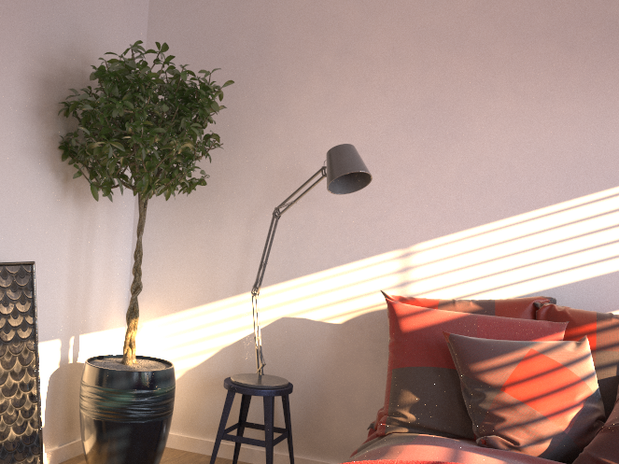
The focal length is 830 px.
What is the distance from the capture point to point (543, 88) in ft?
12.5

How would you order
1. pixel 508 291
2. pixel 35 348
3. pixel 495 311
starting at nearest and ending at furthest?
1. pixel 35 348
2. pixel 495 311
3. pixel 508 291

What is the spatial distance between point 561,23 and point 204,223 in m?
1.98

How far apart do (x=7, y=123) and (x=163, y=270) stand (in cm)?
126

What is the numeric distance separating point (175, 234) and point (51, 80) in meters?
1.07

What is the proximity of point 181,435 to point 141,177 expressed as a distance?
1503mm

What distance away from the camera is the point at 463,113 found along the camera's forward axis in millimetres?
3927

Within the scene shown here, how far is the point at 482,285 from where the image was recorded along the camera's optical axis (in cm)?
389

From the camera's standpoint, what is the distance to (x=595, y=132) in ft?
12.3

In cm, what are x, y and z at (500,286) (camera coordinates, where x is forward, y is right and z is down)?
(386, 89, 25)

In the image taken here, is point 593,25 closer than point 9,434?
No

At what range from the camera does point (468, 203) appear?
391 cm

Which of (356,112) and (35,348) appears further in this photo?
(356,112)

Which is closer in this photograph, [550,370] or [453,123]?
[550,370]

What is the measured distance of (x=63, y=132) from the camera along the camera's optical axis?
150 inches

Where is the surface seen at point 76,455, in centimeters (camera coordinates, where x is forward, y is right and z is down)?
(408, -117, 112)

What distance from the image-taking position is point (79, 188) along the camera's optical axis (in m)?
3.96

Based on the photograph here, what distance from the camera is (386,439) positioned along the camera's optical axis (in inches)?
123

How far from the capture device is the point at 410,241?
3997 millimetres

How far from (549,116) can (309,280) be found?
1375 millimetres

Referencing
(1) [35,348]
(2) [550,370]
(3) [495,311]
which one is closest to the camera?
(2) [550,370]

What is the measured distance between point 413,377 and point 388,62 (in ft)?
5.25

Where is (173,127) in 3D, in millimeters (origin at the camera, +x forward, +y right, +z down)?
(3770, -621, -474)
